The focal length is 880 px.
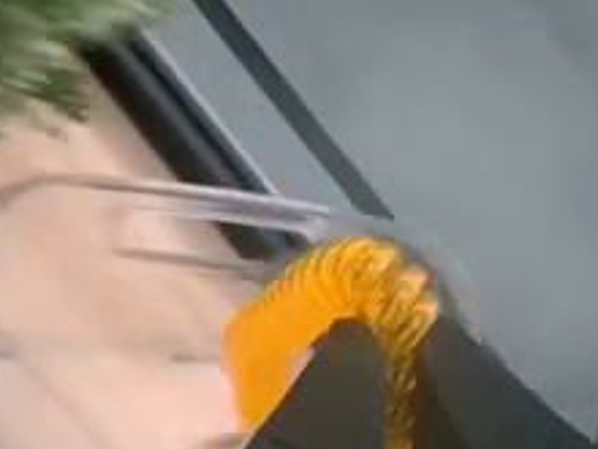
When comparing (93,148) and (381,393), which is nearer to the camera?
(381,393)

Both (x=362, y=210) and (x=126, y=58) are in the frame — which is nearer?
(x=126, y=58)

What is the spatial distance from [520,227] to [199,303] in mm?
1746

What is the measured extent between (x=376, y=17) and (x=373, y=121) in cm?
28.3

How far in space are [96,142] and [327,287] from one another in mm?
250

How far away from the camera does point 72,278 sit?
12.55 inches

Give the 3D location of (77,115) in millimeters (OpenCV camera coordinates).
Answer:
(-51, -25, 202)

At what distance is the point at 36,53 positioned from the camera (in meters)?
0.17

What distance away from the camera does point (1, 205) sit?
0.31 m

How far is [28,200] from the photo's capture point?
0.32 m

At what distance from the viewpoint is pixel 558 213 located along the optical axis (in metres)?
2.13

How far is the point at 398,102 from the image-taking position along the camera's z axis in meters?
1.89

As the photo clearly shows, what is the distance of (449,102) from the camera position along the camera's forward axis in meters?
2.02

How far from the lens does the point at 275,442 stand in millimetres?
73

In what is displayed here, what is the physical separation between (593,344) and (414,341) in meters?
2.06

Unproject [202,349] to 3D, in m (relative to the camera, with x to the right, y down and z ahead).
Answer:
(-0.037, 0.048, 0.341)

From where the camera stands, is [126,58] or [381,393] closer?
[381,393]
